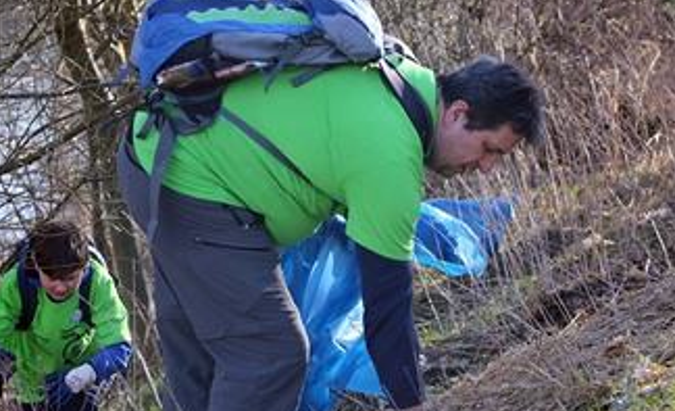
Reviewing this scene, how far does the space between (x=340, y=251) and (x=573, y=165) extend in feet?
11.4

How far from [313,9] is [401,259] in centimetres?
75

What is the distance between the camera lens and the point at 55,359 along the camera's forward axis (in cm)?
667

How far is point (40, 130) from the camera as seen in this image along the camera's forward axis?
7.73 meters

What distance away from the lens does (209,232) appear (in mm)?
4938

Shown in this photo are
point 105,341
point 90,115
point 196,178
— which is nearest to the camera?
point 196,178

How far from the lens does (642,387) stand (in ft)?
17.8

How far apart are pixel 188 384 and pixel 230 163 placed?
2.54 ft

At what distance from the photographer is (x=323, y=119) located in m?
4.77

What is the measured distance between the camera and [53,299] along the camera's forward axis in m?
6.52

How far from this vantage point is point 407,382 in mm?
4883

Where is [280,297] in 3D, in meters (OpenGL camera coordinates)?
(-0.16, -0.26, -4.95)

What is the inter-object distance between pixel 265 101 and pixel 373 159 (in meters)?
0.39

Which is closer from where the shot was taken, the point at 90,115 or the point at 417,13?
the point at 90,115

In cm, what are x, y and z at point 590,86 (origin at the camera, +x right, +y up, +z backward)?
(143, 67, -982)

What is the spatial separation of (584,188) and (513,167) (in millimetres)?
578

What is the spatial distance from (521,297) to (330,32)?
2.75m

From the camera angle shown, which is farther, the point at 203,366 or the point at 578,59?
the point at 578,59

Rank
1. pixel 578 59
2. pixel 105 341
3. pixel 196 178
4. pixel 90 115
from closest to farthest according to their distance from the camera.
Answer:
pixel 196 178, pixel 105 341, pixel 90 115, pixel 578 59

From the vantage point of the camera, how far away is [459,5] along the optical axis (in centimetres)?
1116

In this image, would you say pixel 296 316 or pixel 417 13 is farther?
pixel 417 13

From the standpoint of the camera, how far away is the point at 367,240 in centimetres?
469

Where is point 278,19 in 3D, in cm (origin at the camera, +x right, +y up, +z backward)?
(-17, 52, -492)
